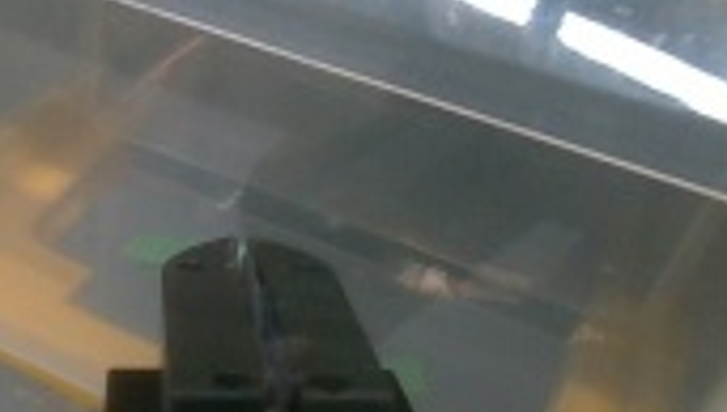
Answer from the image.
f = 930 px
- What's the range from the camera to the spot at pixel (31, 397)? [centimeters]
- 15.0 centimeters
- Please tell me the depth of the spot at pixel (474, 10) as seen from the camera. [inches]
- 3.4 inches
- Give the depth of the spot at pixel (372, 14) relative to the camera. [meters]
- 0.082 meters
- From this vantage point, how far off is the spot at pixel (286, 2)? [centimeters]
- 9.5 centimeters
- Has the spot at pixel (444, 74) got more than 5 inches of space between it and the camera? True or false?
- False
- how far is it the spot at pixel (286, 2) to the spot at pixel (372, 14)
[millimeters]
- 16 millimeters
